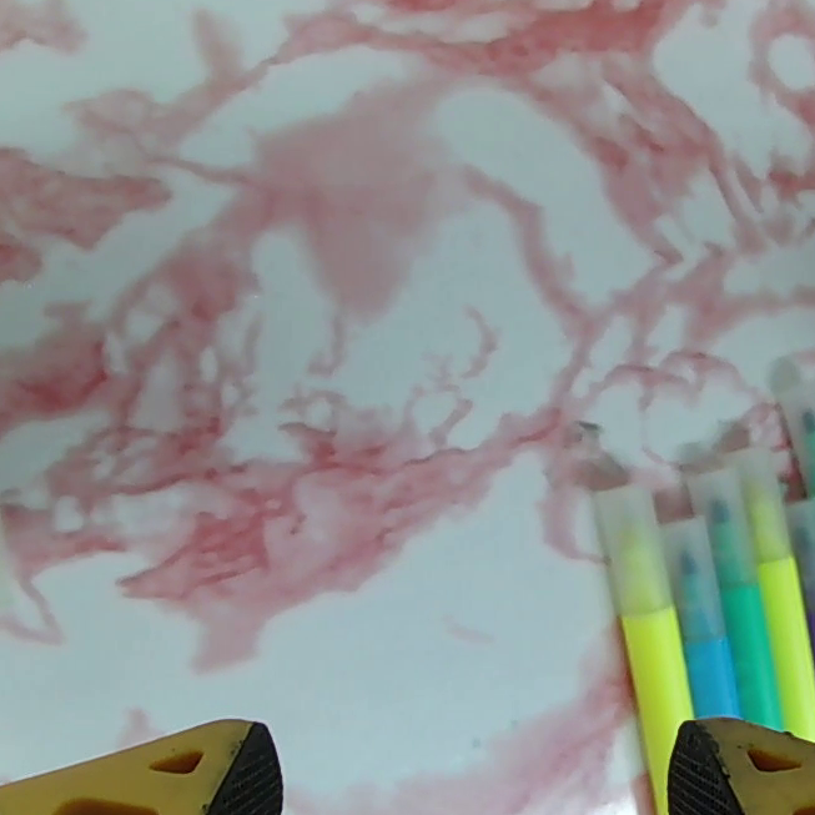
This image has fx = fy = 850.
Which side of the green pen at (813, 436) would you tap to send it toward the middle of the picture, left or right? Return JSON.
=> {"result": "right"}
Should a planner that only sees the right half of the picture be able to grasp the green pen at (813, 436)? Return JSON.
=> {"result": "yes"}
